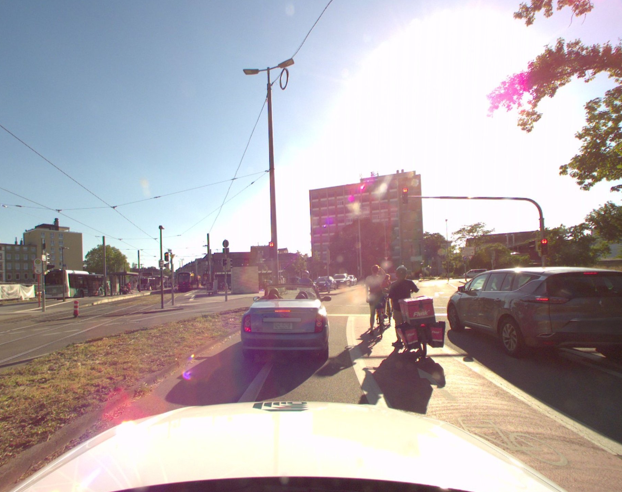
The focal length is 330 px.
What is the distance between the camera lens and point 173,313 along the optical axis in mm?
15144

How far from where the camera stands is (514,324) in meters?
6.41

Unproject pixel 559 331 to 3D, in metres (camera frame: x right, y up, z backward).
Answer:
(4.01, -1.41, -5.80)

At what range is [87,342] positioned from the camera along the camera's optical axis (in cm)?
726

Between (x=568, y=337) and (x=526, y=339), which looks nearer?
(x=568, y=337)

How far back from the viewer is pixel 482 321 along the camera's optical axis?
24.8 feet

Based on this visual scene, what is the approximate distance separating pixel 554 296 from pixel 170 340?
293 inches

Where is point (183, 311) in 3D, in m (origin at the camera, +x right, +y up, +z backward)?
(-6.86, -3.41, -16.64)

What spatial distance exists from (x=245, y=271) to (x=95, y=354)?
2848 cm

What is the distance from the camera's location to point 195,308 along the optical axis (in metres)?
18.5

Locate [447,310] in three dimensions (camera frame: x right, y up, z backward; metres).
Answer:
(3.85, -1.86, -9.90)

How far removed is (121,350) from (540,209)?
1985 centimetres

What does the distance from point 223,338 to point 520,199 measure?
55.7 ft

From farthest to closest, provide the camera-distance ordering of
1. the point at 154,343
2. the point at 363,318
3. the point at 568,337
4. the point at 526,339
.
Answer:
the point at 363,318 > the point at 154,343 > the point at 526,339 > the point at 568,337

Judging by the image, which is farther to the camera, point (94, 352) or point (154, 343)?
point (154, 343)

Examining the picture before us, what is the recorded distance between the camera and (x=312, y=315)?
5.88m

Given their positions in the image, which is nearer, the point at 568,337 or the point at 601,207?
the point at 568,337

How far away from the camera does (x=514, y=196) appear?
18207 mm

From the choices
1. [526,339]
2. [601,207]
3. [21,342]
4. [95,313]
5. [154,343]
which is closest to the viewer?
[526,339]

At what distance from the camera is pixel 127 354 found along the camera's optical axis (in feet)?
18.9

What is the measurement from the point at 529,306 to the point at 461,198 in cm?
1303

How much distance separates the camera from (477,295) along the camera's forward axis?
26.2 feet

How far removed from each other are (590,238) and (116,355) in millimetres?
98259
